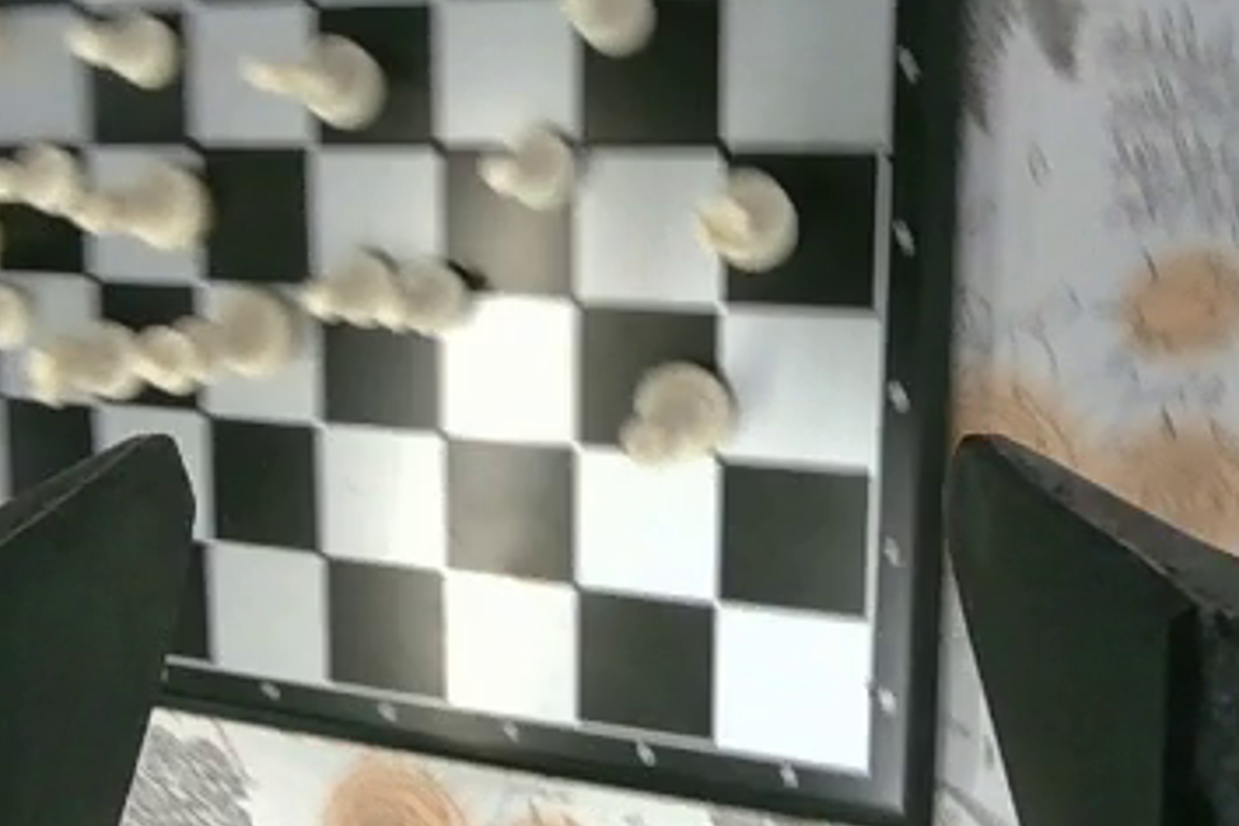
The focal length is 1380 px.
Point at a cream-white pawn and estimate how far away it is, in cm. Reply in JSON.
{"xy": [127, 43], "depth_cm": 31.6}
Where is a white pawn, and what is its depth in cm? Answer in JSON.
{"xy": [610, 8], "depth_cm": 27.7}
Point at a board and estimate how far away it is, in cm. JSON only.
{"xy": [432, 565], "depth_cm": 31.3}
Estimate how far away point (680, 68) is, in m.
0.279
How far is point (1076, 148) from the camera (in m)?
0.270
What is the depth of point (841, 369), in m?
0.275
